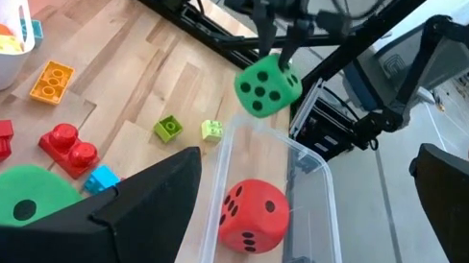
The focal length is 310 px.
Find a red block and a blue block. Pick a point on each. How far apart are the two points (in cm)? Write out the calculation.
Red block: pixel (71, 153), depth ≈ 36.4 cm
Blue block: pixel (104, 179), depth ≈ 37.0 cm
Difference in the image plane ≈ 4.8 cm
Depth difference = 37.0 - 36.4 = 0.6 cm
Straight-line distance = √(difference in the image plane² + depth difference²) = √(4.8² + 0.6²) = 4.8 cm
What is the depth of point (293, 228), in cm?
51.1
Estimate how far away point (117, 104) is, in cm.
47.4
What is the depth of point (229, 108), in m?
0.633
